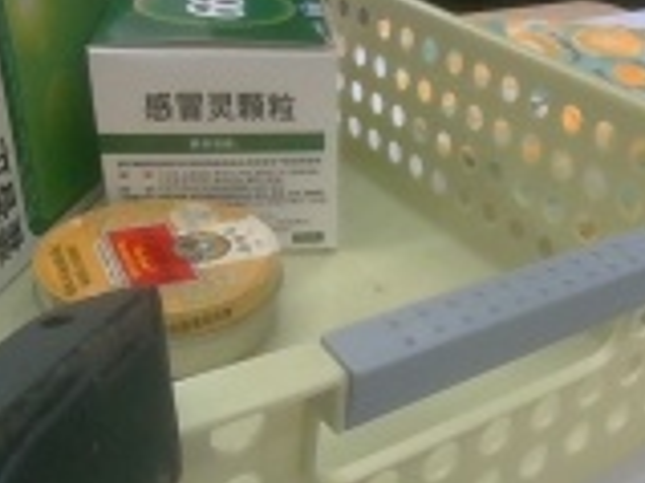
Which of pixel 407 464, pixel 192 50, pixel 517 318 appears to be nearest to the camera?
pixel 517 318

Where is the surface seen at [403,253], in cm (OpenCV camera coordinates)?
(3.1, 0.4, 32.8)

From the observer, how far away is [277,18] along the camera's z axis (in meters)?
0.314

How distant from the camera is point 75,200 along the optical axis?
0.342m

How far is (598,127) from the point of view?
26.1 centimetres

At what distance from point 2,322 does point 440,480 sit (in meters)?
0.161

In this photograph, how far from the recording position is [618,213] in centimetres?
25.9

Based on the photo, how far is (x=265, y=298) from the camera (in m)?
0.274

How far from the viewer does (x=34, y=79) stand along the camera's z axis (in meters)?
0.308

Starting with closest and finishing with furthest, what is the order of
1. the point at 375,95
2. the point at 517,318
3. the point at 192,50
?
the point at 517,318 < the point at 192,50 < the point at 375,95

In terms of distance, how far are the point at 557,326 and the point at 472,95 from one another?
0.545 feet

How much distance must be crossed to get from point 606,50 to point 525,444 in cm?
39.8

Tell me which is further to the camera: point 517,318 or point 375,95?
point 375,95

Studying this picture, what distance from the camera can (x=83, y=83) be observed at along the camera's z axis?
0.338 m

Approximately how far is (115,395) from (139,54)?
218mm

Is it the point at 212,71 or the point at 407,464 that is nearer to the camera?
the point at 407,464

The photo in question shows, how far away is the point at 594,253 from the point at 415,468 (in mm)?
56

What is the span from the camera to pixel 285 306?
298 millimetres

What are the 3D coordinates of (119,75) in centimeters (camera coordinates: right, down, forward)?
(-6.0, -5.1, 28.9)

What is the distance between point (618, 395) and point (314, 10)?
186 millimetres

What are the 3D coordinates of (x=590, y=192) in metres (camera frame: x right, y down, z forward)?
(0.084, -0.016, 0.269)

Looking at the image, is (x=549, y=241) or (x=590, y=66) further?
(x=590, y=66)

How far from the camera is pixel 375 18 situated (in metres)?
0.352
